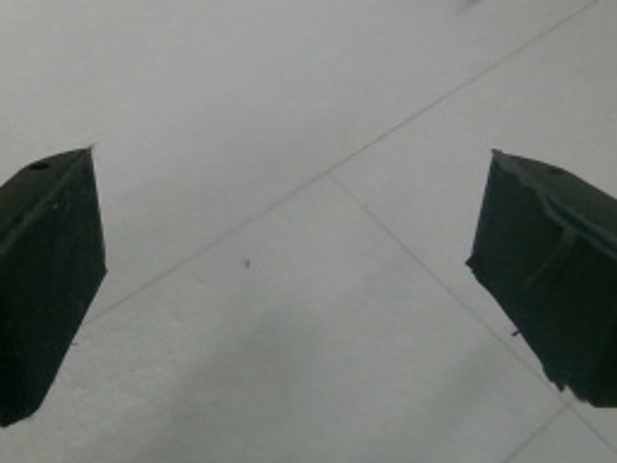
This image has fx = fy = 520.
Quick one: depth of the point at (421, 178)?
(A) 348mm (B) 172mm (C) 85mm
(B)
I want to know how far the point at (385, 332) is from the camera.
(A) 145mm (B) 317mm
(A)
What's the depth of the point at (577, 3) in this frame?
(A) 216mm (B) 327mm (C) 494mm
(A)
Say how far the point at (577, 3) is from the point at (318, 1).
(A) 178mm (B) 310mm (C) 542mm (D) 102mm
(D)
